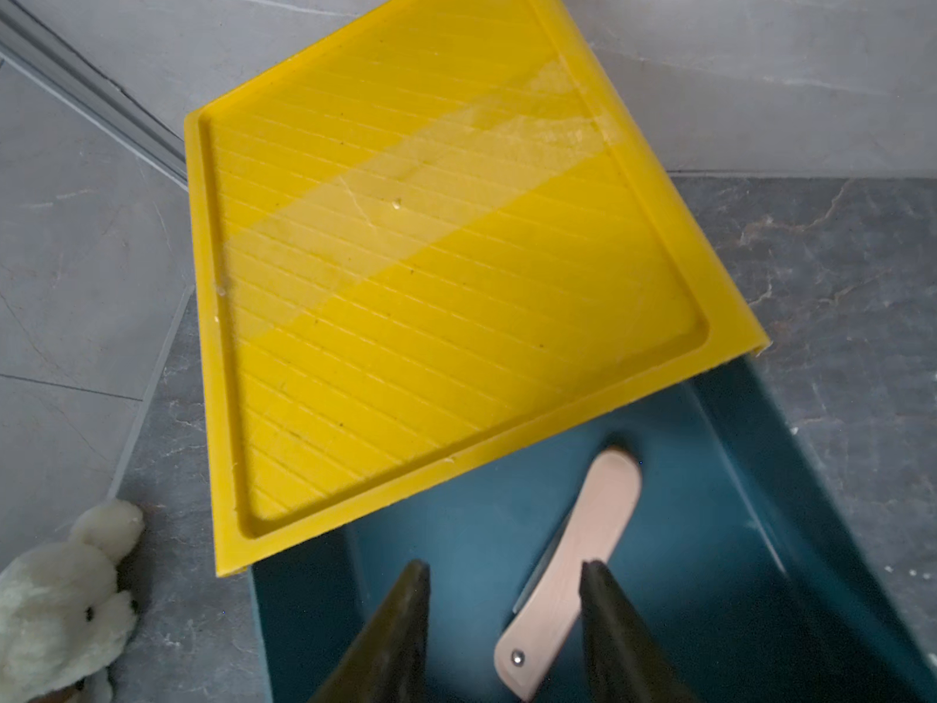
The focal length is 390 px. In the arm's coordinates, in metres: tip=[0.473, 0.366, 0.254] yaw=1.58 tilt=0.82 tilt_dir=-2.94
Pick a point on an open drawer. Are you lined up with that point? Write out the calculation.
Open drawer: at (730, 487)
Where the gripper would land if lowered straight down: (548, 544)
Error right in the picture ≈ 0.075 m
Error up in the picture ≈ 0.021 m
Picture right, in the arm's axes = (cos(yaw), sin(yaw)) = (cos(1.58), sin(1.58)) = (-0.009, 1.000)
Picture up, in the arm's axes = (-sin(yaw), cos(yaw)) = (-1.000, -0.009)
Move = error right × picture right + error up × picture up = 0.075 × (-0.009, 1.000) + 0.021 × (-1.000, -0.009) = (-0.022, 0.075) m
New position = tip + move = (0.473, 0.366) + (-0.022, 0.075) = (0.451, 0.441) m
Length of the move = √((-0.022)² + 0.075²) = 0.078 m
Lined up (within 0.02 m)? 0.078 ≥ 0.02, so no
